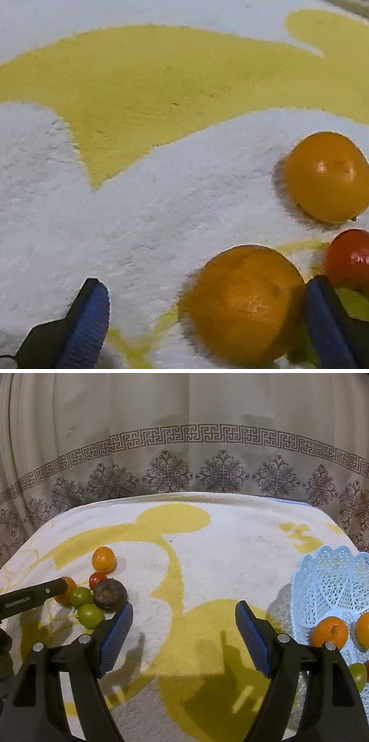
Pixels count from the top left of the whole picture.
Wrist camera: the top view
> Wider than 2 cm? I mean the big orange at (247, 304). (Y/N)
Y
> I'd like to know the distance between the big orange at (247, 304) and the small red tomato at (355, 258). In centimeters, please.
5.6
